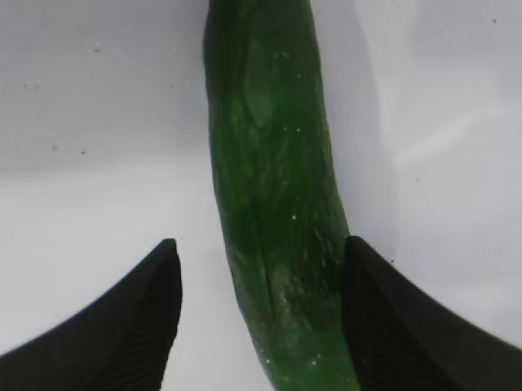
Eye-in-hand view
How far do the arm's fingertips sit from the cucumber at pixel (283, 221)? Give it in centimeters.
From the fingertips, the distance to the cucumber at pixel (283, 221) comes to 1.6 cm.
